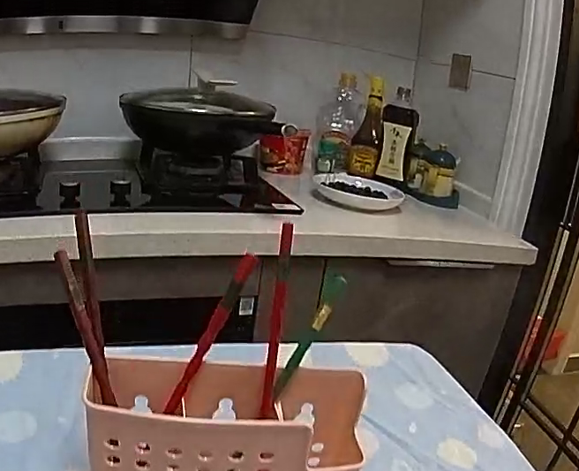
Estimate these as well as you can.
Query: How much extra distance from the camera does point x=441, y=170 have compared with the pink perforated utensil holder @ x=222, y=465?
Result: 1.02m
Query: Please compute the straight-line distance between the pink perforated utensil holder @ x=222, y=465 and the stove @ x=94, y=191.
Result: 0.82m
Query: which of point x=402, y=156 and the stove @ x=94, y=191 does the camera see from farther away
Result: point x=402, y=156
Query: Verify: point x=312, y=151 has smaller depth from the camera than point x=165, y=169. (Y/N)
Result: N
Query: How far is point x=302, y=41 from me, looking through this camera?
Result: 1.43m
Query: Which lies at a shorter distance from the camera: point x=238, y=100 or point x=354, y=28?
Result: point x=238, y=100
